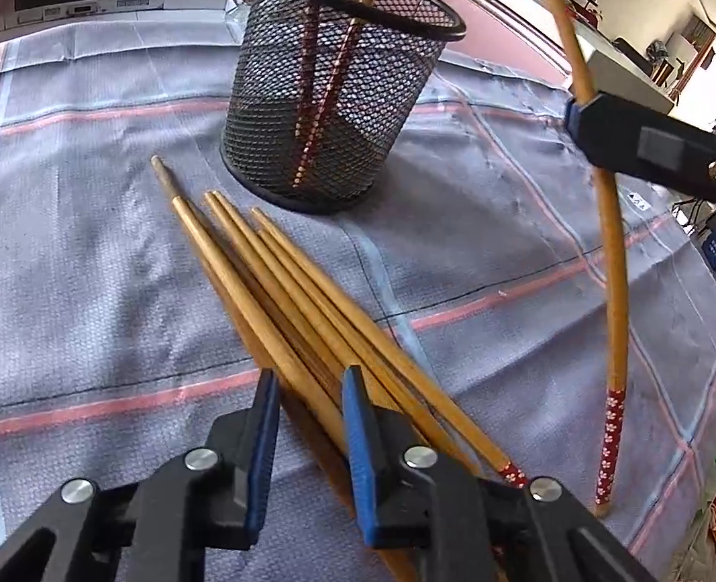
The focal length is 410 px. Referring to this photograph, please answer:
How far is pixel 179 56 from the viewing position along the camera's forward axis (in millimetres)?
212

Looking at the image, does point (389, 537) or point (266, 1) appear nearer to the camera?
point (389, 537)

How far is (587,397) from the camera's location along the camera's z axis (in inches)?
7.33

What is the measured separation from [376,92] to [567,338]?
158mm

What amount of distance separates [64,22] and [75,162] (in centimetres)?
217.0

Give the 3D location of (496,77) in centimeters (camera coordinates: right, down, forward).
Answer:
(15.7, -22.9, 39.1)

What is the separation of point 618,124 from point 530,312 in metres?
0.133

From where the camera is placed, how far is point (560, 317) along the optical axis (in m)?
0.209

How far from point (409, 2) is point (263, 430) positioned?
0.620 feet

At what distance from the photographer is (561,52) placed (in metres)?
0.550

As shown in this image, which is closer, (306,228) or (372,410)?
(372,410)

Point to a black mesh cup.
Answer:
[341,76]

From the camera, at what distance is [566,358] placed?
0.195m

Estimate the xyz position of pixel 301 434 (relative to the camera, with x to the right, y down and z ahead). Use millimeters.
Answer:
(-17, 46, 127)

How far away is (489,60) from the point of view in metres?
0.677

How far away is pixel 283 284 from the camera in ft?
0.503

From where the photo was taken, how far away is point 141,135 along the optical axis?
0.169 metres

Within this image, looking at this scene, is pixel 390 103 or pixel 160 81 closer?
pixel 390 103
